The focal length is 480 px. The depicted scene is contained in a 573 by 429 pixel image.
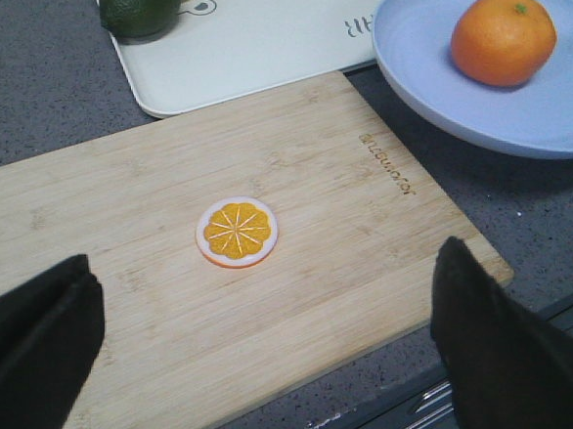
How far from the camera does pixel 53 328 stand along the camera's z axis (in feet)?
0.27

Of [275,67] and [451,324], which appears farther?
[275,67]

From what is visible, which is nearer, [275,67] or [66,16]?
[275,67]

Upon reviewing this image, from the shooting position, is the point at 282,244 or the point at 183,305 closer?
the point at 183,305

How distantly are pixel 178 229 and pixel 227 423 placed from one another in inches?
5.10

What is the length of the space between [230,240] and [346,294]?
0.09 metres

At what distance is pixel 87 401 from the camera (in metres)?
0.27

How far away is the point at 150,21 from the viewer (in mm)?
459

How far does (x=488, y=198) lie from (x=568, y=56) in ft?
0.57

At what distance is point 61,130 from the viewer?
40.7cm

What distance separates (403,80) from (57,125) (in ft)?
0.98

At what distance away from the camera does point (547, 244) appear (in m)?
0.35

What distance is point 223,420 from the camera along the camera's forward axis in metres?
0.27

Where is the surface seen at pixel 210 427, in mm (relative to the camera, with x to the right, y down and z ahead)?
(-41, 115, 267)

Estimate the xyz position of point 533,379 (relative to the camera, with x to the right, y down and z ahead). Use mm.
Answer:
(37, 24, 74)

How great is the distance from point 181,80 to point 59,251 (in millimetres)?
205

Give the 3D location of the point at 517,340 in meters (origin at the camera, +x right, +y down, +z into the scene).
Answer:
(0.036, 0.020, 0.078)

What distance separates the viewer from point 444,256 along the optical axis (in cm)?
10.2

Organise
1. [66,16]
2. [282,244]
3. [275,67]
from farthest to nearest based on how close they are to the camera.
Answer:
[66,16], [275,67], [282,244]

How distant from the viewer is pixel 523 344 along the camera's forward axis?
3.00 inches

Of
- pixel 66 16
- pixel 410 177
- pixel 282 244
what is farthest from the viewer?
pixel 66 16

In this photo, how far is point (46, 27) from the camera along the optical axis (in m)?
0.50

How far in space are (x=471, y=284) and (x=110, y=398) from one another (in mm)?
238
